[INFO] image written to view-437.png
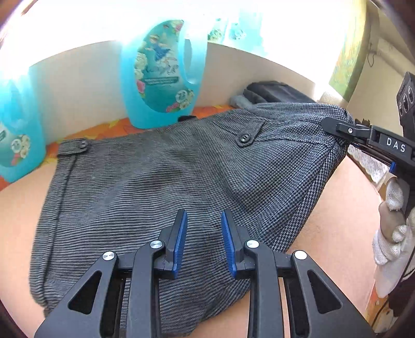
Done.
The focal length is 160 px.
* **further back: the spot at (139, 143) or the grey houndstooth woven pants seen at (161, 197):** The spot at (139, 143)
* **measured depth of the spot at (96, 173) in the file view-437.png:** 17 cm
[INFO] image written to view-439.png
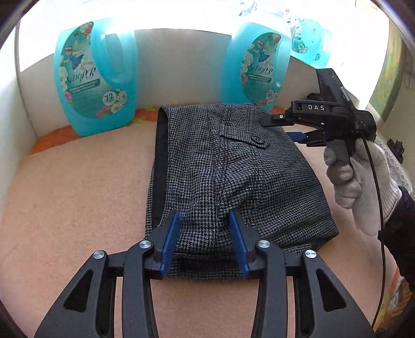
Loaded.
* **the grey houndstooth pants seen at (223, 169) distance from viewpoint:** 14 cm
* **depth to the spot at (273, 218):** 13 cm
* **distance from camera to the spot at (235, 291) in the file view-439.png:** 11 cm
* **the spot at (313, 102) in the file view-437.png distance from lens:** 38 cm
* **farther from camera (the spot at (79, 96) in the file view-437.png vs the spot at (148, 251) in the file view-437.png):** The spot at (79, 96) in the file view-437.png
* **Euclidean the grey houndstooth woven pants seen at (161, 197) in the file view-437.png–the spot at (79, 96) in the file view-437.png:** 28 cm
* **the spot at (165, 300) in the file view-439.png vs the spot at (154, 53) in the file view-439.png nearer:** The spot at (165, 300) in the file view-439.png
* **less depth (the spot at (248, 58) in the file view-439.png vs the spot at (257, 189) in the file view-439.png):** The spot at (257, 189) in the file view-439.png
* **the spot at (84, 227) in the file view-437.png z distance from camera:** 11 cm
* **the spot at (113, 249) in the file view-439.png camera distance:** 12 cm
